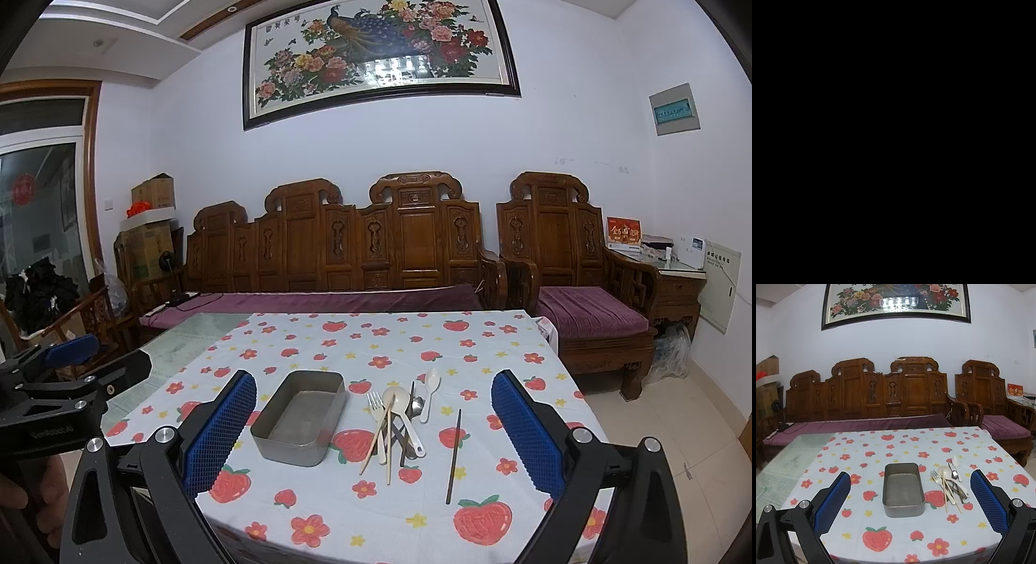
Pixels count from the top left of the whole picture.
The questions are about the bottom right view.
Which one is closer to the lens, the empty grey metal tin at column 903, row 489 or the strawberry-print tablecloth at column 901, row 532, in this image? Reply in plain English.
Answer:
Comparing the empty grey metal tin at column 903, row 489 and the strawberry-print tablecloth at column 901, row 532, the smaller distance from the camera belongs to the strawberry-print tablecloth.
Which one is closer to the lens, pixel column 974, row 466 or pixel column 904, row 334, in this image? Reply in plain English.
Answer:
Comparing pixel column 974, row 466 and pixel column 904, row 334, the smaller distance from the camera belongs to pixel column 974, row 466.
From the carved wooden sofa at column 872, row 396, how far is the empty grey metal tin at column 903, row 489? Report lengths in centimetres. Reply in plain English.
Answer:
The carved wooden sofa at column 872, row 396 and the empty grey metal tin at column 903, row 489 are 127cm apart.
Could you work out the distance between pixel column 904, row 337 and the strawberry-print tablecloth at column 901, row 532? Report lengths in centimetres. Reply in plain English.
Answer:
As the crow flies, pixel column 904, row 337 to the strawberry-print tablecloth at column 901, row 532 is 169cm.
